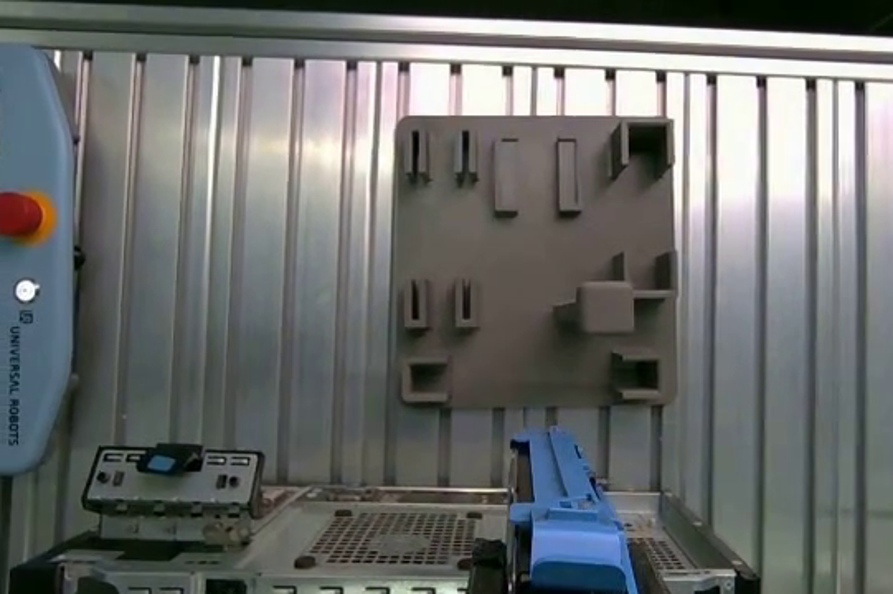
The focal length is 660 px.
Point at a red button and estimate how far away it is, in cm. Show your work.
Location: (15, 213)
Opposite edges: (18, 193), (18, 235)
Span in the image = 235 - 193 = 42 px
True span: about 2.7 cm
Depth = focal length * true span / span in the image = 660 * 2.7 / 42 = 42.4 cm
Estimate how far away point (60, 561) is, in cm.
31.4
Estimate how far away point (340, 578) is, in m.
0.310
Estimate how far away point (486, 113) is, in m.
0.496
